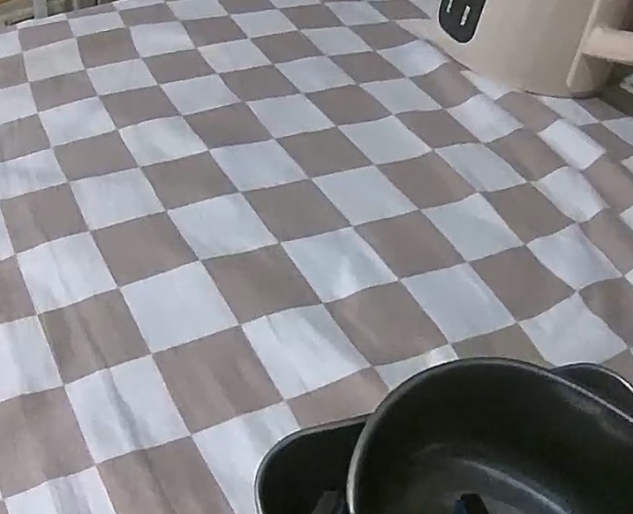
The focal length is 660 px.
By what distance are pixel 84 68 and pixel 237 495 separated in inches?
12.31

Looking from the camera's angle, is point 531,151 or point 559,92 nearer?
point 531,151

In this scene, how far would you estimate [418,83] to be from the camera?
0.43 m

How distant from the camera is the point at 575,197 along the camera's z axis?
1.183ft

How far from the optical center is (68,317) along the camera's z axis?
271 mm

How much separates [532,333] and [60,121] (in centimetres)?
29.0

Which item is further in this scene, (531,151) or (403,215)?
(531,151)

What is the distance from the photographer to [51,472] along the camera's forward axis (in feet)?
0.72

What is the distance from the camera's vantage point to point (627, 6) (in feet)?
1.27

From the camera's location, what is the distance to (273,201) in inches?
13.10

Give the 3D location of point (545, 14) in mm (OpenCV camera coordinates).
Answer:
(147, -168, 406)

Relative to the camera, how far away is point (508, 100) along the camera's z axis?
16.90 inches

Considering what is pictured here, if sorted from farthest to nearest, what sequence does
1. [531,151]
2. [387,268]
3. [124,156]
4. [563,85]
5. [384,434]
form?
[563,85] → [531,151] → [124,156] → [387,268] → [384,434]

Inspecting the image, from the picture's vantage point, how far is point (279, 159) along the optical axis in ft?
1.18

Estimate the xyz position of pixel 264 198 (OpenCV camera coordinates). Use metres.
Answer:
(-0.027, -0.030, 0.335)

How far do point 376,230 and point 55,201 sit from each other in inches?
6.49

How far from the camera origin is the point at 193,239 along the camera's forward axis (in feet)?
1.02

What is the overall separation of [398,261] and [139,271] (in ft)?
0.39

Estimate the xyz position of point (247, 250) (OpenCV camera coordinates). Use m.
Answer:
(-0.032, -0.003, 0.307)

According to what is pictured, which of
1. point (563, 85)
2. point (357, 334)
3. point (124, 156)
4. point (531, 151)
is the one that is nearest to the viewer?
point (357, 334)

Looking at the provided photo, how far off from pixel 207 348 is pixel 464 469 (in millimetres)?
126

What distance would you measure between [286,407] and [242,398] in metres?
0.02
